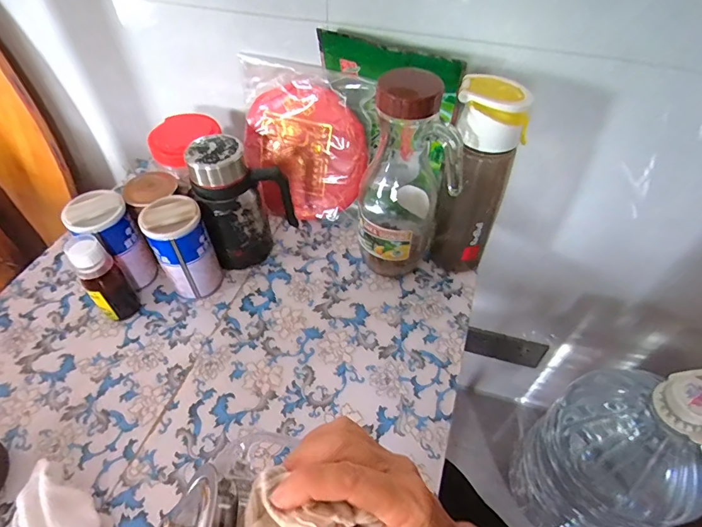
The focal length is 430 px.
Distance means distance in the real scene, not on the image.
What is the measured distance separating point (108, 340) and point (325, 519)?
40.9 cm

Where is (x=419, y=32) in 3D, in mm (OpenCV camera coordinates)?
(76, -255, 475)

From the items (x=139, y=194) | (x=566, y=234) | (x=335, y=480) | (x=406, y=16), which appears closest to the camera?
(x=335, y=480)

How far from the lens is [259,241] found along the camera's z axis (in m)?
0.57

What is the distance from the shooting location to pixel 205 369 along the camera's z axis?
0.49m

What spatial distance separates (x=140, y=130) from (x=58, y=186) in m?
0.22

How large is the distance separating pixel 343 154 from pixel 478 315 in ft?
1.40

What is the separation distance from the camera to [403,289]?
1.849 ft

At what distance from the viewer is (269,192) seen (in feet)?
2.06

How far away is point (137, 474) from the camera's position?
1.371ft

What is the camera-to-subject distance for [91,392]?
1.553 ft

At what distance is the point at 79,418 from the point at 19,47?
0.58 m

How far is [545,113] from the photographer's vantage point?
1.621ft

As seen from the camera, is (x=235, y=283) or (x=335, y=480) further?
(x=235, y=283)

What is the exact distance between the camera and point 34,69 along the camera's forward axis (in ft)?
2.23

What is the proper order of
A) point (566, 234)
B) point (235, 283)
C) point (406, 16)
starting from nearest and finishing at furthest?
point (406, 16) < point (235, 283) < point (566, 234)

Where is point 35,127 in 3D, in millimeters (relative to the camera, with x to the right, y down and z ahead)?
(-524, -226, 714)

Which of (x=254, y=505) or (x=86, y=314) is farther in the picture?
(x=86, y=314)

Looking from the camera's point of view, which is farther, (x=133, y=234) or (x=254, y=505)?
(x=133, y=234)

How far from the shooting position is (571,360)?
84.4 centimetres

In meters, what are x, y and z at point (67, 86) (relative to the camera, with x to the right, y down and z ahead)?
(-0.458, -0.287, 0.695)

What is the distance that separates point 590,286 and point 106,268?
68.1 cm

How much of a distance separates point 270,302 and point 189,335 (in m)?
0.10
